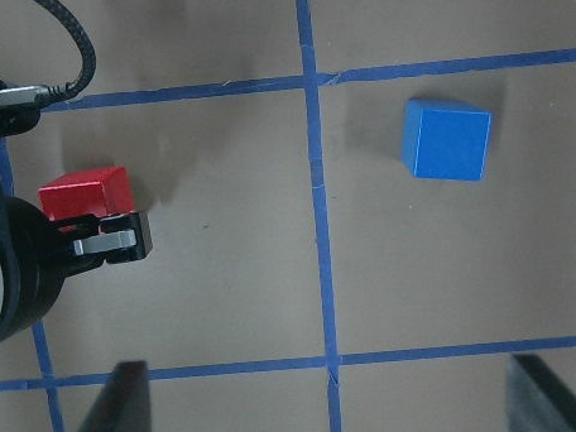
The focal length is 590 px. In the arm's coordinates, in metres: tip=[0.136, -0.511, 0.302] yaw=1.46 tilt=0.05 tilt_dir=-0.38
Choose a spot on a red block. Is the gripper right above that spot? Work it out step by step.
Red block: pixel (99, 191)
Going straight down, the gripper lands at: (302, 169)
Error right in the picture ≈ -0.143 m
Error up in the picture ≈ -0.003 m
Picture right, in the arm's axes = (cos(yaw), sin(yaw)) = (cos(1.46), sin(1.46)) = (0.111, 0.994)
Picture up, in the arm's axes = (-sin(yaw), cos(yaw)) = (-0.994, 0.111)
Move = error right × picture right + error up × picture up = -0.143 × (0.111, 0.994) + (-0.003) × (-0.994, 0.111) = (-0.013, -0.142) m
Goal = tip + move = (0.136, -0.511) + (-0.013, -0.142) = (0.123, -0.653) m
Distance to move = √((-0.013)² + (-0.142)²) = 0.143 m
Lined up (within 0.02 m)? 0.143 ≥ 0.02, so no
